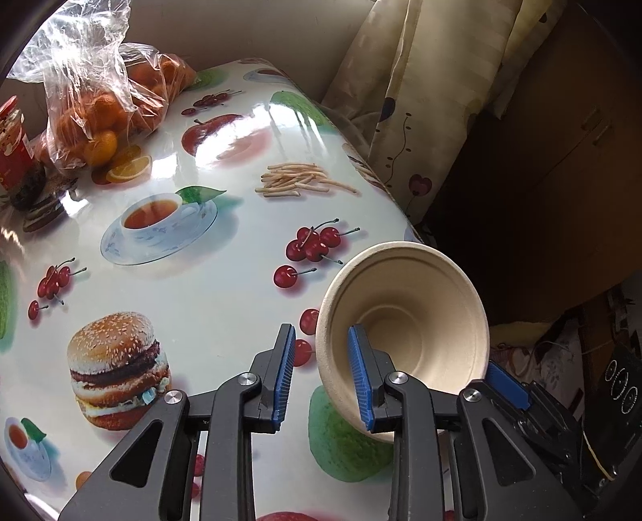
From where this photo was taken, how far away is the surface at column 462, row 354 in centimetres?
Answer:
15.3 cm
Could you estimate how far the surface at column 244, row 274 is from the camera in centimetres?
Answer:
17.7 cm
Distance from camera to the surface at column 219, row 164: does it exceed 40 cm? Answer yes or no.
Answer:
No
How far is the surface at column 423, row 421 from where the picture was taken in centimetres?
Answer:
5.6 cm
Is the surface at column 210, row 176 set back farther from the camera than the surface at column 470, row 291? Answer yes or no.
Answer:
Yes
